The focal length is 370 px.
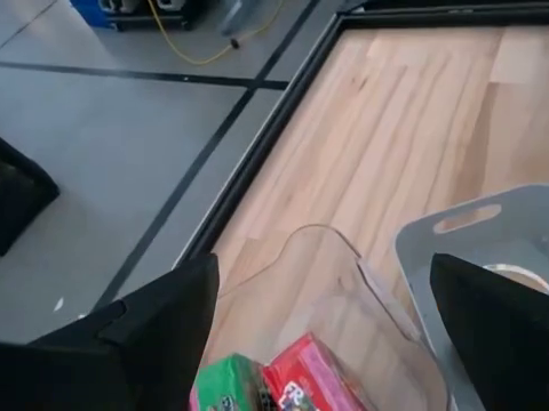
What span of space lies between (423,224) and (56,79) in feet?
11.554

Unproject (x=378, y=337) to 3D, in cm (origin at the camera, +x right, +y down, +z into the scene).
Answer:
(9.6, 12.3, 33.8)

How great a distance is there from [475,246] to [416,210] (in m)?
0.074

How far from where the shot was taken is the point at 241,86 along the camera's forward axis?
216.9 cm

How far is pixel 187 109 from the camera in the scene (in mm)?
2230

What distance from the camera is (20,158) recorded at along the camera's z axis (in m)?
2.012

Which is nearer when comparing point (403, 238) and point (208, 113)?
point (403, 238)

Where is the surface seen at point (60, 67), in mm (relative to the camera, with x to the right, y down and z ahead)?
(-1809, -1166, 3211)

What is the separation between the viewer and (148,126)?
89.05 inches

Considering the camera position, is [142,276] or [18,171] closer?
[142,276]

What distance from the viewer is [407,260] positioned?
0.328m

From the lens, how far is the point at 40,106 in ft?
9.484

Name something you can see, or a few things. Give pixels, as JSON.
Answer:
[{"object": "clear tray", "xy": [313, 263]}]

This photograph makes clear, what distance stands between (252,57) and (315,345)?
232.0 cm

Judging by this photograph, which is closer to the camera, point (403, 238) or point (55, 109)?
point (403, 238)

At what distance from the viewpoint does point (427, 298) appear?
1.101 ft

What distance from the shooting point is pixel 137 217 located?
183.3 centimetres

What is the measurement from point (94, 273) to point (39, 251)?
447 millimetres
